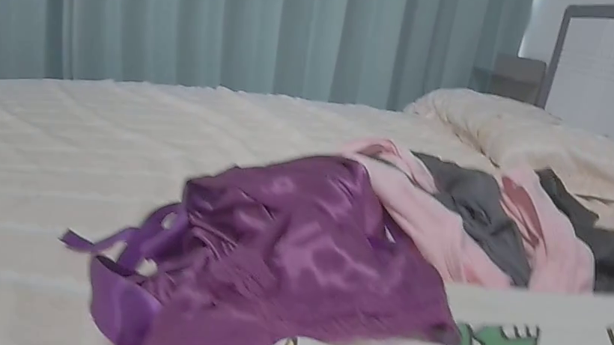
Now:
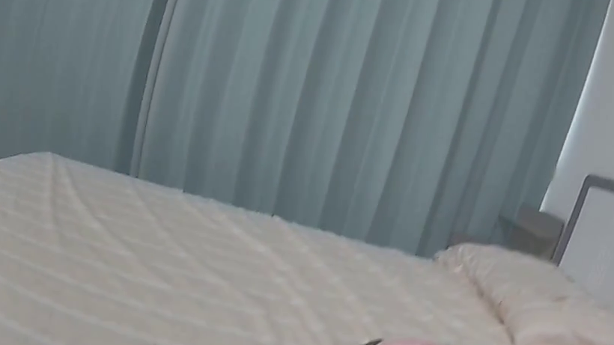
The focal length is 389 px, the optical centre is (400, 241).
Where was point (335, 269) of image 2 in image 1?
[282, 118]
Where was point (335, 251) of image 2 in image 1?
[285, 107]
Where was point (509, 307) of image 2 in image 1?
[489, 133]
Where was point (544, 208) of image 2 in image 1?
[523, 53]
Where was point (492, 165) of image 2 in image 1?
[459, 12]
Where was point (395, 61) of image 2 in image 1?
out of view
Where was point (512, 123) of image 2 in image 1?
out of view
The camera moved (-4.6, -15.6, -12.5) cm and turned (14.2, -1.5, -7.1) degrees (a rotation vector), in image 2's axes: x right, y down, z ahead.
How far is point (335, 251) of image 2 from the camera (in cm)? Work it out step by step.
Match in image 1: (285, 107)
Lens distortion: too large to triangulate
Estimated depth ≈ 110.5 cm
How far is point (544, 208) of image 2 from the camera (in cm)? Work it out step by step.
Match in image 1: (523, 53)
Lens distortion: too large to triangulate
Estimated depth ≈ 167.4 cm
